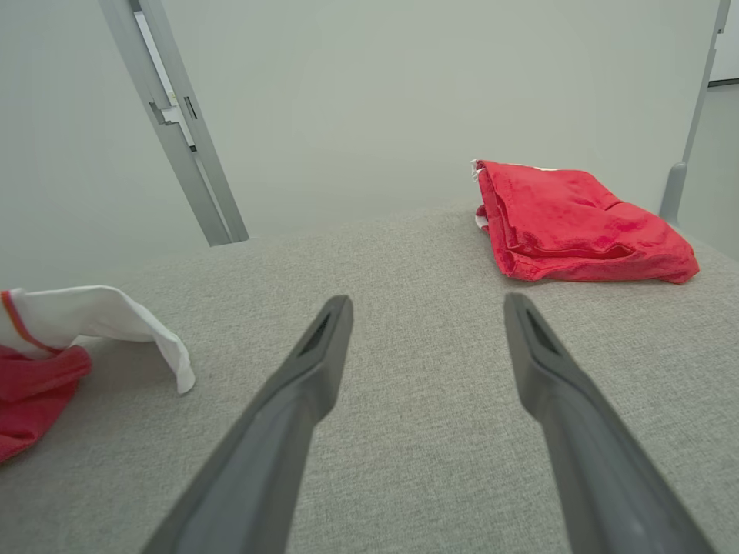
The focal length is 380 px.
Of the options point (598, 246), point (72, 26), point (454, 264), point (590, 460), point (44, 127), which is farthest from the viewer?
point (44, 127)

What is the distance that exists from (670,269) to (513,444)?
0.626 feet

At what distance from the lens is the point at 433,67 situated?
636mm

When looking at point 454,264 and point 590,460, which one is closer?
point 590,460

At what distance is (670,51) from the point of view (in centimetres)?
64.3

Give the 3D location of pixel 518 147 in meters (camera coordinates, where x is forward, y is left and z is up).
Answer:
(0.719, -0.293, 0.256)

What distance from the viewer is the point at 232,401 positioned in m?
0.241

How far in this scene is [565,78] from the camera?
0.658 meters

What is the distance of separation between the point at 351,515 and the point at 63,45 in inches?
29.94

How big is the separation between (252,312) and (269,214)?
0.471m

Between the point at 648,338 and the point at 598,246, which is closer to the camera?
the point at 648,338

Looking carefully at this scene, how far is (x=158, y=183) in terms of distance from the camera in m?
0.704

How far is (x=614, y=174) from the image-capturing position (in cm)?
76.6

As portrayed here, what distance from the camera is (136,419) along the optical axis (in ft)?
0.788

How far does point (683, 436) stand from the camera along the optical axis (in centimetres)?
17.4

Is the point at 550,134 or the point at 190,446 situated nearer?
the point at 190,446

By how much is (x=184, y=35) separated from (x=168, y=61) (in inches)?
1.88

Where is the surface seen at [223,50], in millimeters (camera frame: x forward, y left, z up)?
(606, 226, 353)

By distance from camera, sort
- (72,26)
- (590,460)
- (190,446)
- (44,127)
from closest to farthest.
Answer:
(590,460) → (190,446) → (72,26) → (44,127)

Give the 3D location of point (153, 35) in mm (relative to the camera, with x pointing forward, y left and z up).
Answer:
(593, 326, 366)

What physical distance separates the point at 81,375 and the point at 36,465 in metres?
0.056

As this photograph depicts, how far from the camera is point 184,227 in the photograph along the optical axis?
750 mm

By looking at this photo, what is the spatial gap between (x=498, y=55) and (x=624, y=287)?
536 mm
